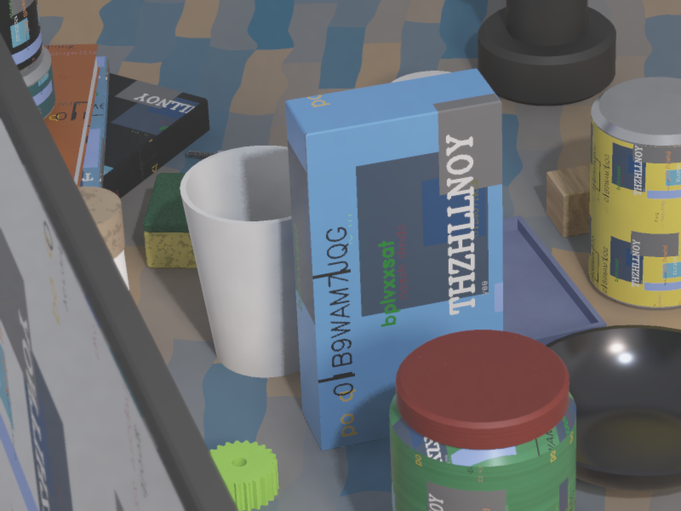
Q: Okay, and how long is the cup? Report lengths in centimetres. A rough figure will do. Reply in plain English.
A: close to 12 centimeters
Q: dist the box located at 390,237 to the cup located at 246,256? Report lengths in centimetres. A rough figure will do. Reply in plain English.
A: Around 10 centimeters, point to point.
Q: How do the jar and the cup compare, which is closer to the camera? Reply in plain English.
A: It looks like the jar is nearer.
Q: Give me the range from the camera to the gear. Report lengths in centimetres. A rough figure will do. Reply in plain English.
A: Roughly 128 centimeters.
